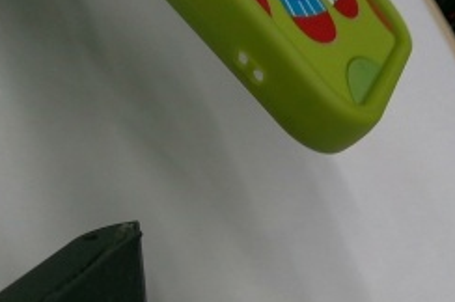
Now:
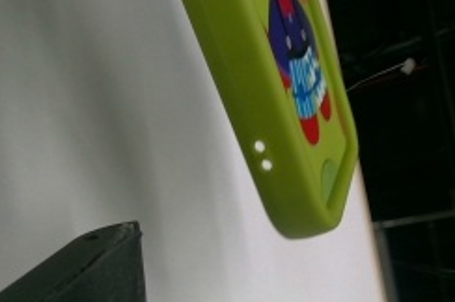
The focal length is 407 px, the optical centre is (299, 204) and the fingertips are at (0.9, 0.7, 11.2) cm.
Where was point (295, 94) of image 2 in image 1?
out of view
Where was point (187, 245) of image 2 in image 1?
[283, 207]
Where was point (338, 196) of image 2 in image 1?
[379, 90]
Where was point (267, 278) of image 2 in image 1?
[385, 222]
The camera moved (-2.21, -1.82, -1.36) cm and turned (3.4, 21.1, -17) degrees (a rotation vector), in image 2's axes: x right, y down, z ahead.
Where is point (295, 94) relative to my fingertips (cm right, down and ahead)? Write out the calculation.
Match in image 1: out of view, so can't triangulate
Depth ≈ 10.9 cm
Right of the camera = (x - centre x) × depth / focal length = (295 - 299) × 10.9 / 407 = -0.1 cm
Down from the camera = (y - centre y) × depth / focal length = (94 - 204) × 10.9 / 407 = -2.9 cm
From the fingertips = (right, down, depth) - fingertips = (-0.1, -2.9, 10.9) - (0.9, 0.7, 11.2) = (-1.0, -3.6, -0.3) cm
Is that point where the fingertips would close? no
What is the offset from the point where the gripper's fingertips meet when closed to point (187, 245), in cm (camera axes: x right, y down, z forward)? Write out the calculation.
Match in image 1: (283, 207)
Lens distortion: small
Corrected for the turn = (283, 207) rotated by (-3.4, -21.1, 17) degrees = (121, 204)
Shift in x = 121 - 187 = -66 px
Pixels from centre = 121 - 299 = -178 px
Depth = (focal length × move right - pixels from centre × move ahead) / shift = (407 × (-2.21) - (-178) × (-1.36)) / (-66) = (-899.47 - 242.08) / (-66) = -1141.55 / (-66) = 17.3 cm
Right of the camera = (x - centre x) × depth / focal length = (187 - 299) × 17.3 / 407 = -4.8 cm
Down from the camera = (y - centre y) × depth / focal length = (245 - 204) × 17.3 / 407 = 1.7 cm
From the fingertips = (right, down, depth) - fingertips = (-4.8, 1.7, 17.3) - (0.9, 0.7, 11.2) = (-5.7, 1.0, 6.1) cm
Is that point where the fingertips would close? no
